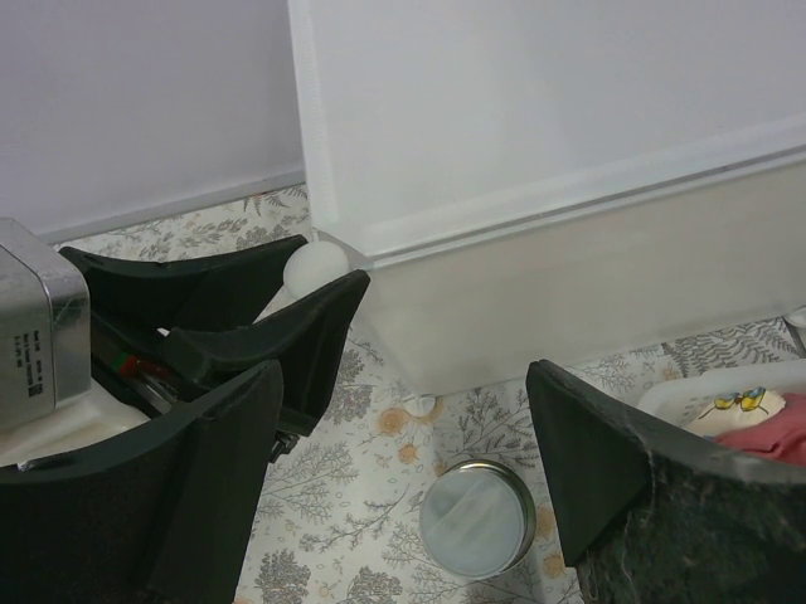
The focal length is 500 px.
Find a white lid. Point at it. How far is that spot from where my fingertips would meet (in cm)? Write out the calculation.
Where the fingertips would meet: pixel (405, 369), depth ~ 14.9 cm
White lid: pixel (471, 512), depth ~ 32.4 cm
Forward = object depth - fingertip depth = 32.4 - 14.9 = 17.5 cm
Right of the fingertips ~ 4.3 cm
Down from the fingertips ~ 11.7 cm
Straight-line distance = sqrt(forward**2 + right**2 + down**2) = sqrt(17.5**2 + 4.3**2 + 11.7**2) = 21.5 cm
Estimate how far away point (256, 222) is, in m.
0.686
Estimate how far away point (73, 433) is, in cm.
15.9
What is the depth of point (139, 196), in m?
0.721
